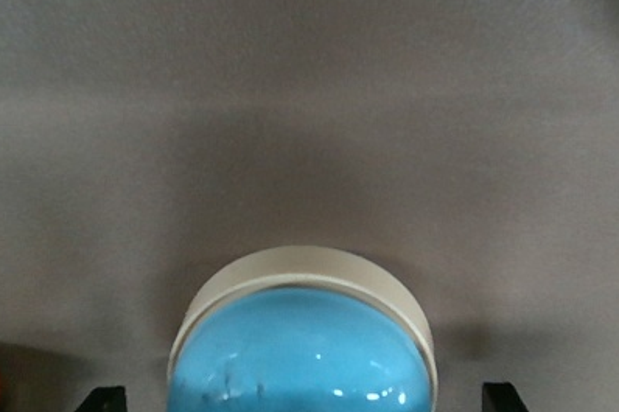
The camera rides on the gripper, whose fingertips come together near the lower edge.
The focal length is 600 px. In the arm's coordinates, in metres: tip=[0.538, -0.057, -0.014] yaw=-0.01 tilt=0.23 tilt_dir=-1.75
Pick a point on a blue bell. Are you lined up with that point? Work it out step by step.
Blue bell: pixel (302, 408)
Spot straight below the gripper: (304, 395)
Gap right in the picture ~ 0.004 m
Gap up in the picture ~ 0.029 m (measured in the arm's xy plane; from this camera angle, the point appears below the landing spot)
Picture right, in the arm's axes = (cos(yaw), sin(yaw)) = (cos(-0.01), sin(-0.01)) = (1.000, -0.010)
Picture up, in the arm's axes = (-sin(yaw), cos(yaw)) = (0.010, 1.000)
Move = gap right * picture right + gap up * picture up = 0.004 * (1.000, -0.010) + 0.029 * (0.010, 1.000) = (0.004, 0.029) m
New position = tip + move = (0.538, -0.057) + (0.004, 0.029) = (0.542, -0.028) m
Distance to move = sqrt(0.004**2 + 0.029**2) = 0.029 m
Lined up (within 0.02 m)? 0.029 >= 0.02, so no
